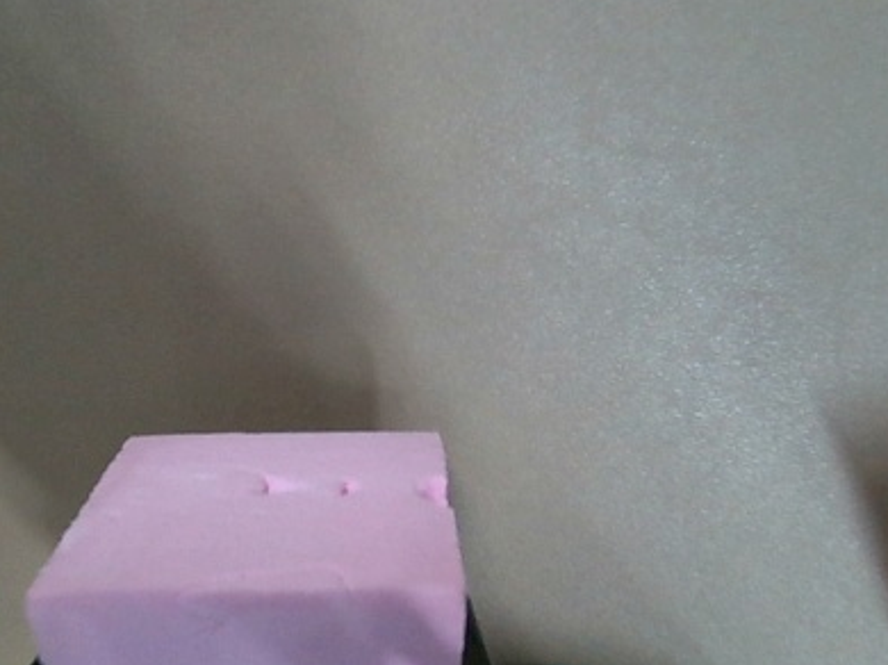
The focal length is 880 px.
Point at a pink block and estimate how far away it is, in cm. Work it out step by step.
Location: (247, 609)
Edges: (37, 643), (461, 643)
Size in pixels = 461 - 37 = 424 px
True size ≈ 5.9 cm
Distance = focal length × true size / size in pixels = 880 × 5.9 / 424 = 12.2 cm
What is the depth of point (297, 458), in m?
0.163
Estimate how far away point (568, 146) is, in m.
0.185
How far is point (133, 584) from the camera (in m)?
0.121
